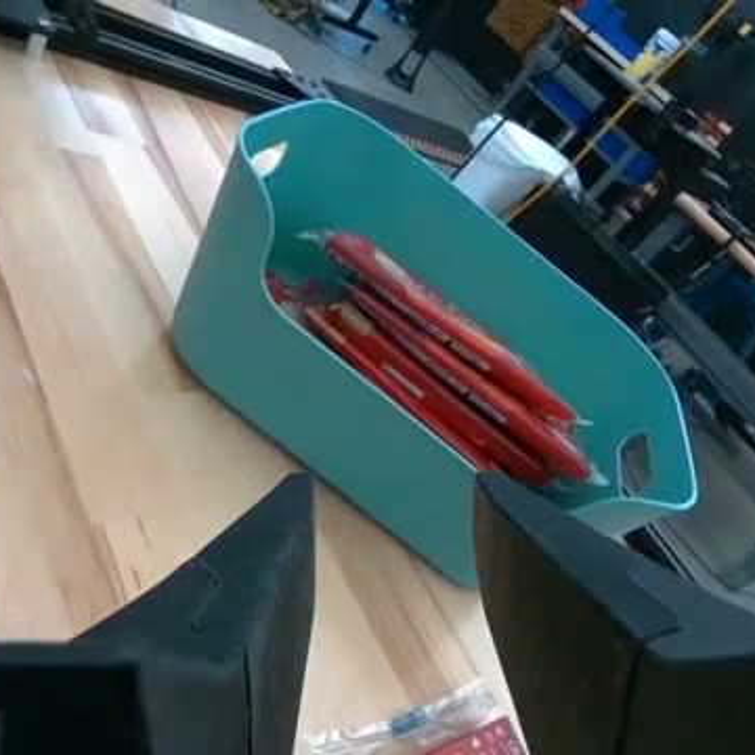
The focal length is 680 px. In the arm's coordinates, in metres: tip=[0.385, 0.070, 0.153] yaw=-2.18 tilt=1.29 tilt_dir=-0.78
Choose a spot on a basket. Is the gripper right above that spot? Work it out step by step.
Basket: at (363, 420)
Spot straight below the gripper: below the picture
Gap right in the picture ≈ 0.069 m
Gap up in the picture ≈ 0.160 m
Picture right, in the arm's axes = (cos(yaw), sin(yaw)) = (cos(-2.18), sin(-2.18)) = (-0.572, -0.820)
Picture up, in the arm's axes = (-sin(yaw), cos(yaw)) = (0.820, -0.572)
Move = gap right × picture right + gap up × picture up = 0.069 × (-0.572, -0.820) + 0.160 × (0.820, -0.572) = (0.092, -0.148) m
Target = tip + move = (0.385, 0.070) + (0.092, -0.148) = (0.477, -0.078) m
Length of the move = √(0.092² + (-0.148)²) = 0.174 m
Lined up (within 0.02 m)? 0.174 ≥ 0.02, so no
